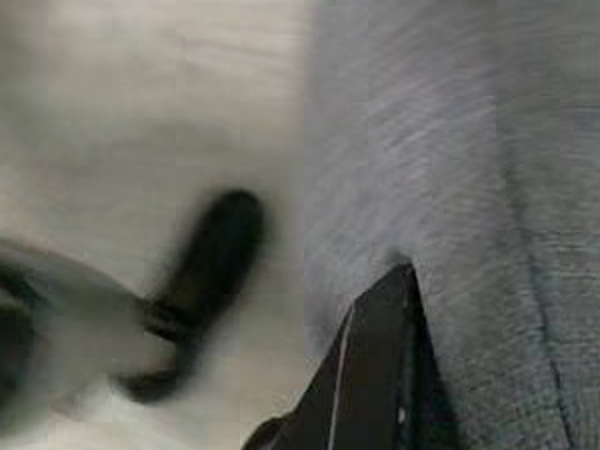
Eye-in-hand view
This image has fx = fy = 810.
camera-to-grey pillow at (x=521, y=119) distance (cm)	9
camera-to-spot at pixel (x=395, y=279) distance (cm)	9
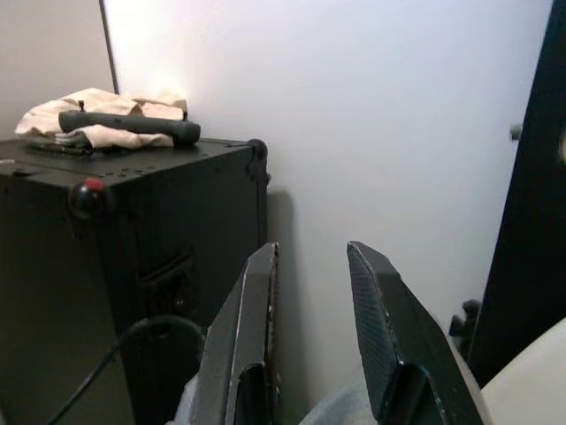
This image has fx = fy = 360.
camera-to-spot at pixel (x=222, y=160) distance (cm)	56
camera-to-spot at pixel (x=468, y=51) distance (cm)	50
